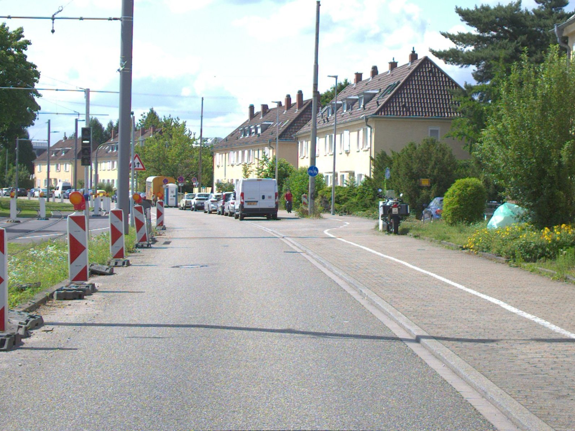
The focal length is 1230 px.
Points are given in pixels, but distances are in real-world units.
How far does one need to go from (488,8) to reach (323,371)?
2673 inches

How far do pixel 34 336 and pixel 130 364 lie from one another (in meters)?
2.12

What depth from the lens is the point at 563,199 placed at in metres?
27.0

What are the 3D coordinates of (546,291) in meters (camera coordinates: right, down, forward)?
(3.87, 1.12, 18.41)

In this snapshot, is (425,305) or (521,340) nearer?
(521,340)

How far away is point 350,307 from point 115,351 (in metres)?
4.97

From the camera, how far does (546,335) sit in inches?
515

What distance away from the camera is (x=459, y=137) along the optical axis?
253 feet

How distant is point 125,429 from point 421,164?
59.7 meters

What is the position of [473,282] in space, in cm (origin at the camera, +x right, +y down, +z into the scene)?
(306, 109, 2030)

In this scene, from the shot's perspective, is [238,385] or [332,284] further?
[332,284]

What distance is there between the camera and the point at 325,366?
1071 cm

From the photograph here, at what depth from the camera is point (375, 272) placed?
2220 cm

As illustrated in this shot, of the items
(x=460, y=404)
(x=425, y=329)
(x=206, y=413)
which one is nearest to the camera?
(x=206, y=413)

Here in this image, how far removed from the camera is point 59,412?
8.47 m

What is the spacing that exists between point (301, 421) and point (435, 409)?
1109 millimetres

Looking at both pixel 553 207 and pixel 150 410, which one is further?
pixel 553 207

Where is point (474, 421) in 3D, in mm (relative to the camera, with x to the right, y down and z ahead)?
(1264, 1384, 8347)

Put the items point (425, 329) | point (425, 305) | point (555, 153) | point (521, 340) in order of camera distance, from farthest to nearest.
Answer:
point (555, 153), point (425, 305), point (425, 329), point (521, 340)

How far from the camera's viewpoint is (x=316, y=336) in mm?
12997

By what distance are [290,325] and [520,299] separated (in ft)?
15.1

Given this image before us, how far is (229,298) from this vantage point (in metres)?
17.1

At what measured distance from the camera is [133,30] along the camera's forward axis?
1650 inches
